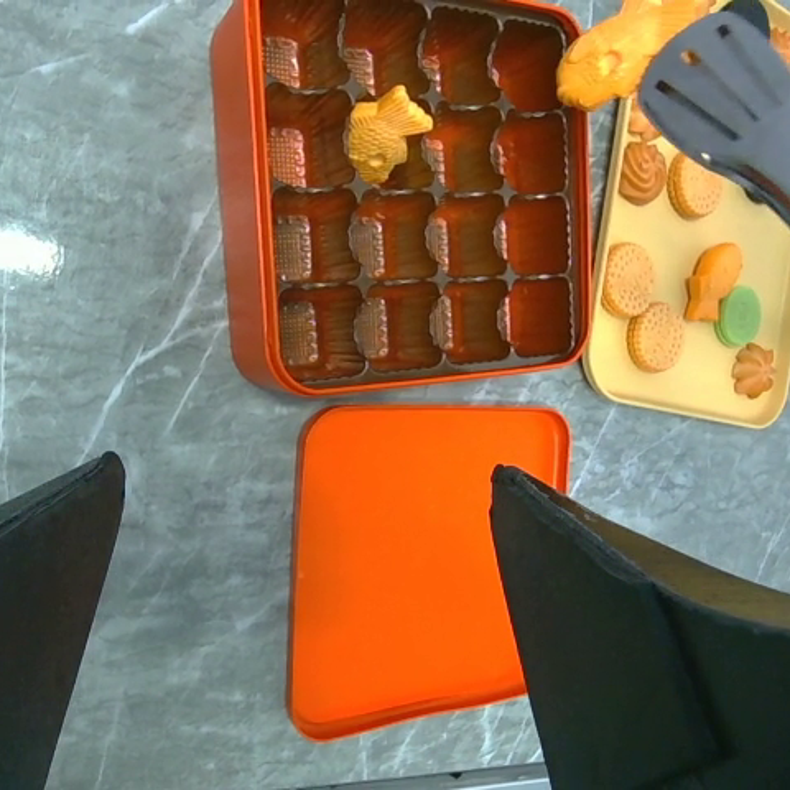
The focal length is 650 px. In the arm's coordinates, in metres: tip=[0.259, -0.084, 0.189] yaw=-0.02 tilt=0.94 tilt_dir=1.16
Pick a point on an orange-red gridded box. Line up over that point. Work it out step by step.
Orange-red gridded box: at (237, 198)
Going straight down, the gripper lands at: (151, 422)
Error right in the picture ≈ 0.032 m
Error up in the picture ≈ 0.103 m
Picture right, in the arm's axes = (cos(yaw), sin(yaw)) = (cos(-0.02), sin(-0.02)) = (1.000, -0.020)
Picture up, in the arm's axes = (-sin(yaw), cos(yaw)) = (0.020, 1.000)
Move = error right × picture right + error up × picture up = 0.032 × (1.000, -0.020) + 0.103 × (0.020, 1.000) = (0.034, 0.102) m
Target = tip + move = (0.259, -0.084) + (0.034, 0.102) = (0.293, 0.018) m
Length of the move = √(0.034² + 0.102²) = 0.108 m
Lined up before the move (within 0.02 m)? 0.108 ≥ 0.02, so no
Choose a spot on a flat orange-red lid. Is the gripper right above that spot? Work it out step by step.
Flat orange-red lid: at (423, 568)
Going straight down, the gripper lands at: (151, 422)
Error right in the picture ≈ 0.157 m
Error up in the picture ≈ -0.091 m
Picture right, in the arm's axes = (cos(yaw), sin(yaw)) = (cos(-0.02), sin(-0.02)) = (1.000, -0.020)
Picture up, in the arm's axes = (-sin(yaw), cos(yaw)) = (0.020, 1.000)
Move = error right × picture right + error up × picture up = 0.157 × (1.000, -0.020) + (-0.091) × (0.020, 1.000) = (0.155, -0.094) m
Target = tip + move = (0.259, -0.084) + (0.155, -0.094) = (0.414, -0.178) m
Length of the move = √(0.155² + (-0.094)²) = 0.181 m
Lined up (within 0.02 m)? 0.181 ≥ 0.02, so no
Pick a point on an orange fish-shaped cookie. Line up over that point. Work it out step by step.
Orange fish-shaped cookie: at (622, 50)
Going straight down, the gripper lands at: (151, 422)
Error right in the picture ≈ 0.181 m
Error up in the picture ≈ 0.167 m
Picture right, in the arm's axes = (cos(yaw), sin(yaw)) = (cos(-0.02), sin(-0.02)) = (1.000, -0.020)
Picture up, in the arm's axes = (-sin(yaw), cos(yaw)) = (0.020, 1.000)
Move = error right × picture right + error up × picture up = 0.181 × (1.000, -0.020) + 0.167 × (0.020, 1.000) = (0.184, 0.163) m
Target = tip + move = (0.259, -0.084) + (0.184, 0.163) = (0.443, 0.079) m
Length of the move = √(0.184² + 0.163²) = 0.246 m
Lined up before the move (within 0.02 m)? 0.246 ≥ 0.02, so no
